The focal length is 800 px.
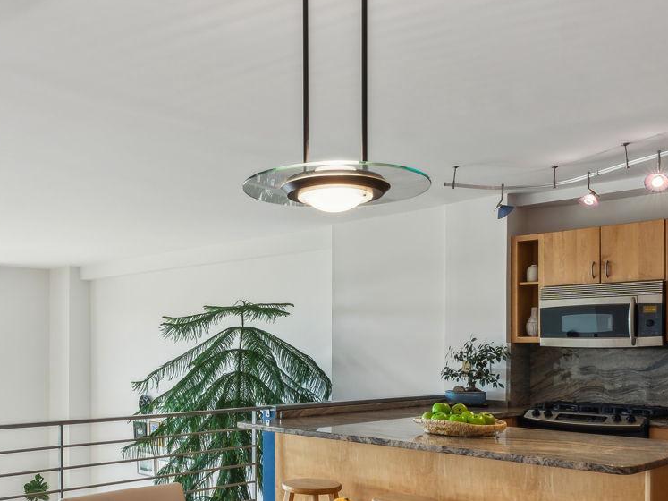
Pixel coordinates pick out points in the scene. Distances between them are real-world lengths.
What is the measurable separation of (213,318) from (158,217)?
4.10 ft

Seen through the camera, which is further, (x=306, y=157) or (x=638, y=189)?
(x=638, y=189)

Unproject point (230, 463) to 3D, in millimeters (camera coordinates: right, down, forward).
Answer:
(-775, 1574, 5647)

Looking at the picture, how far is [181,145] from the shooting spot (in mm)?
3994

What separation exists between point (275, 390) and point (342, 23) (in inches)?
150

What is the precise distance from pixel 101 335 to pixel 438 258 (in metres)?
4.34

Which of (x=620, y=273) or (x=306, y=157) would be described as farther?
(x=620, y=273)

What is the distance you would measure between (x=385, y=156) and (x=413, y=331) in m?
1.89

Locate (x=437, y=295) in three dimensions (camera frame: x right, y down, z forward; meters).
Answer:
(0.66, 0.34, 5.65)

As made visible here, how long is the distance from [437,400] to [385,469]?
5.25 feet

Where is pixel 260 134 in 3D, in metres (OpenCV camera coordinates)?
(-0.37, -0.53, 3.87)

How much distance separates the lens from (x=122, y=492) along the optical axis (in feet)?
7.02

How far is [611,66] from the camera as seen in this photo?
3230 mm

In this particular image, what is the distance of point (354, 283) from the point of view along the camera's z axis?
19.9ft

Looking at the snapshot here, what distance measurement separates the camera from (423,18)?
2.72 meters

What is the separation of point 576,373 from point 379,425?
6.19ft

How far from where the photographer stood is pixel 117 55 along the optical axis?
9.29 ft

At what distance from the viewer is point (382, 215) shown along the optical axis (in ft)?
19.3

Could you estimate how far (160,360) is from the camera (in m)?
7.64

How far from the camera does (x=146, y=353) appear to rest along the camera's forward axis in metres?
7.80
